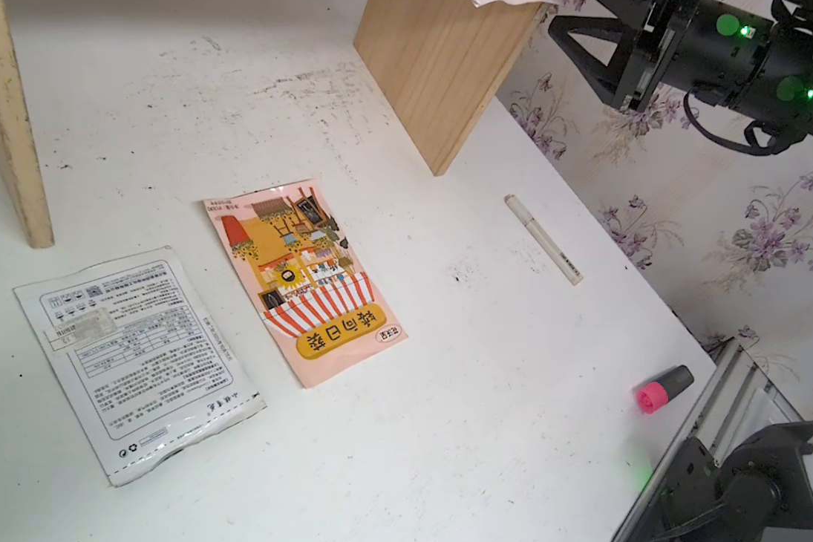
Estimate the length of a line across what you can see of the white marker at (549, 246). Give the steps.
Physical size ≈ 13.4 cm
Opposite edges: (507, 195), (579, 282)
Size in pixels = √((579 − 507)² + (282 − 195)²) = 113 px
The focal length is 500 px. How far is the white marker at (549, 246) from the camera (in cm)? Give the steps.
Distance = focal length × physical size / size in pixels = 500 × 13.4 / 113 = 59.3 cm
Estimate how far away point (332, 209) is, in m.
0.49
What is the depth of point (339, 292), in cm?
44.7
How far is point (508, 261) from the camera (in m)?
0.57
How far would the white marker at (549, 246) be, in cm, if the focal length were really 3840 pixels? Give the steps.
Distance = focal length × physical size / size in pixels = 3840 × 13.4 / 113 = 455.4 cm
